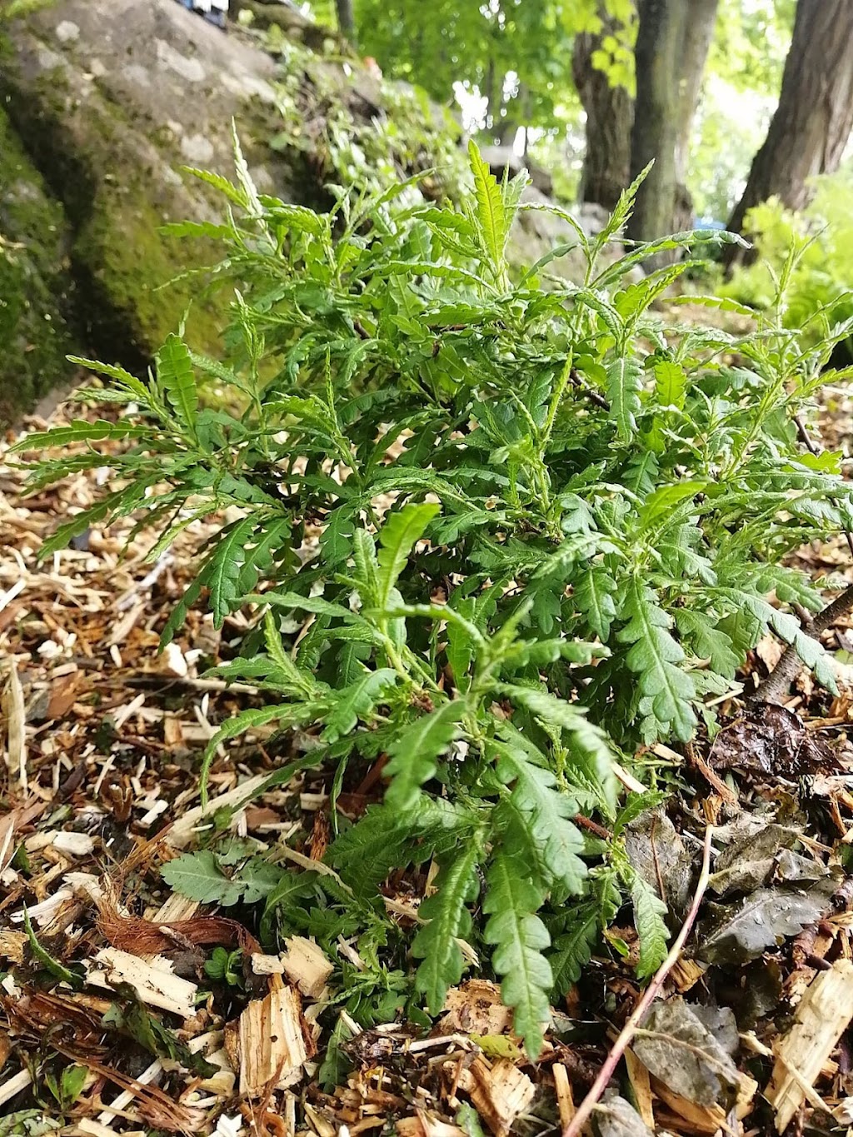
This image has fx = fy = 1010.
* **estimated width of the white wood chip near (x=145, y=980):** 20 millimetres
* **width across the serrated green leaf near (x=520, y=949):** 21 millimetres
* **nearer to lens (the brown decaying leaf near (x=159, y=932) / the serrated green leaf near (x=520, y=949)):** The serrated green leaf
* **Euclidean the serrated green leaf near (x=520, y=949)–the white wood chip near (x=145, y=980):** 193 millimetres
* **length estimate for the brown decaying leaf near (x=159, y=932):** 75 millimetres
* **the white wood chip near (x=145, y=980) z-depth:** 454 millimetres
